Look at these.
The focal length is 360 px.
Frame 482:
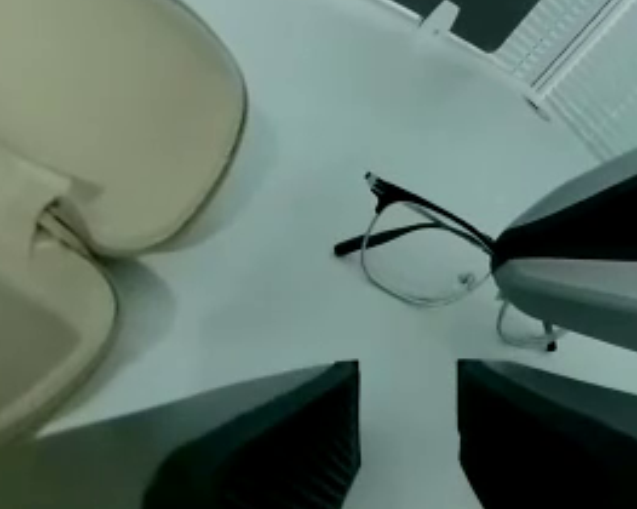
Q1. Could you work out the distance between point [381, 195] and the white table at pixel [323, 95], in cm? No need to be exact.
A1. 8 cm

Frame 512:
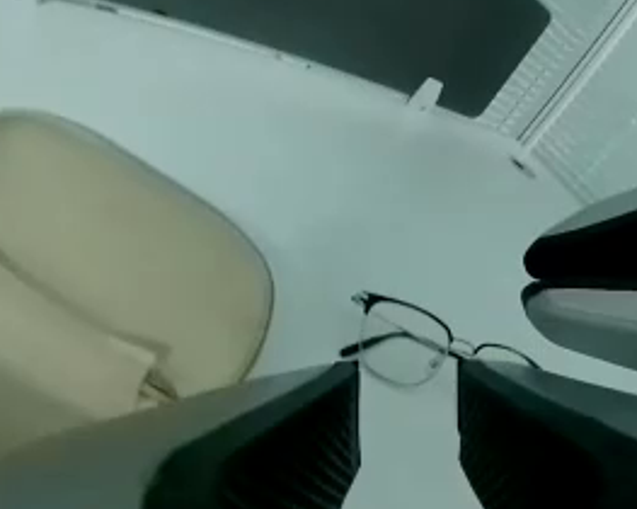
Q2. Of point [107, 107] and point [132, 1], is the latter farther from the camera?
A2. yes

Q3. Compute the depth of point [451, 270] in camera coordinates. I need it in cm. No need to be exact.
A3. 30 cm

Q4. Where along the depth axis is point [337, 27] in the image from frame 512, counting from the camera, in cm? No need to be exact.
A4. 41 cm

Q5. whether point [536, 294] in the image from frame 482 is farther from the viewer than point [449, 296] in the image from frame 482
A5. no

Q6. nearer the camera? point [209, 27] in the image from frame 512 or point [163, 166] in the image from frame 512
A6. point [163, 166] in the image from frame 512

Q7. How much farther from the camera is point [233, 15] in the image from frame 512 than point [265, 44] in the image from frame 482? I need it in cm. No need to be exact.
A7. 15 cm

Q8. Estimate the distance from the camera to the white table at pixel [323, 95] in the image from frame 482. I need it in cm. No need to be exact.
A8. 22 cm

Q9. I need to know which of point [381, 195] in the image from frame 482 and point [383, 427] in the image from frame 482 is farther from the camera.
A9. point [381, 195] in the image from frame 482

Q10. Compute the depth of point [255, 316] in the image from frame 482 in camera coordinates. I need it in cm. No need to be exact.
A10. 13 cm

